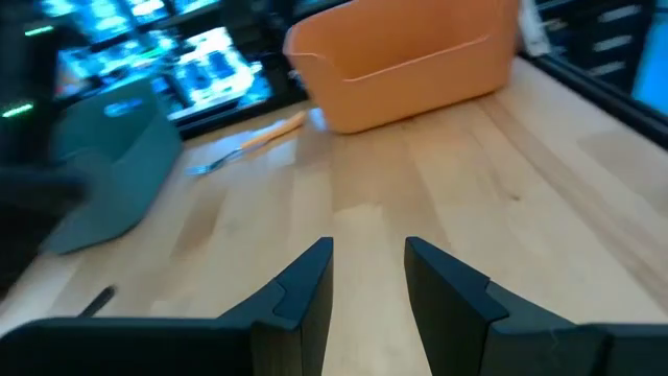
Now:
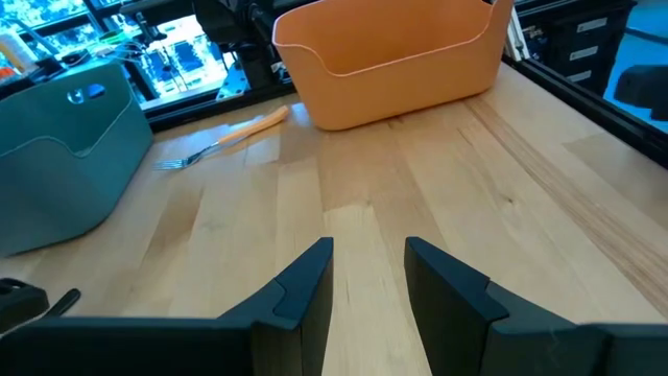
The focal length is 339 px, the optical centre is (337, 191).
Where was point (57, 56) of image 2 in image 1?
[103, 72]
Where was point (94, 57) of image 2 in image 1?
[134, 71]
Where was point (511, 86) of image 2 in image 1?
[528, 82]
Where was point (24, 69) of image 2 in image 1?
[75, 85]
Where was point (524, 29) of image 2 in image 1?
[546, 23]
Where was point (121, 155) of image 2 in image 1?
[153, 162]
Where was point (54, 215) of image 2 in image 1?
[95, 218]
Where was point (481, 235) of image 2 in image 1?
[485, 233]
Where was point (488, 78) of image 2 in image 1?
[501, 76]
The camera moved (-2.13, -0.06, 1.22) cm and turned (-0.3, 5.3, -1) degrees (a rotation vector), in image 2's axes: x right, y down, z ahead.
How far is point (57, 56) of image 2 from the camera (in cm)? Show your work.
Match in image 1: (103, 72)
Lens distortion: small
Corrected for the turn = (103, 72) rotated by (0.3, -5.3, 1) degrees = (55, 57)
Disparity in x = 55 - 57 = -2 px, too small to triangulate
Depth by eye ≈ 182.6 cm
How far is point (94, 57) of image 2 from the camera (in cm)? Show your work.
Match in image 1: (134, 71)
Lens distortion: small
Corrected for the turn = (134, 71) rotated by (0.3, -5.3, 1) degrees = (91, 57)
Disparity in x = 91 - 94 = -3 px, too small to triangulate
Depth by eye ≈ 175.1 cm
